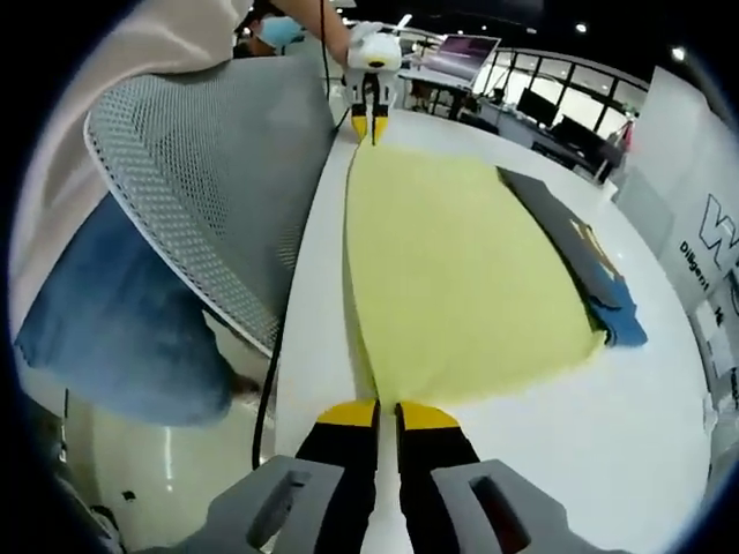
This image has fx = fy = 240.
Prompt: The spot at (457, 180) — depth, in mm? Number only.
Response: 305

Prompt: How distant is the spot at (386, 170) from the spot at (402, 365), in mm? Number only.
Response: 247

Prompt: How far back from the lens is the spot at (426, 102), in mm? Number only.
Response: 3347

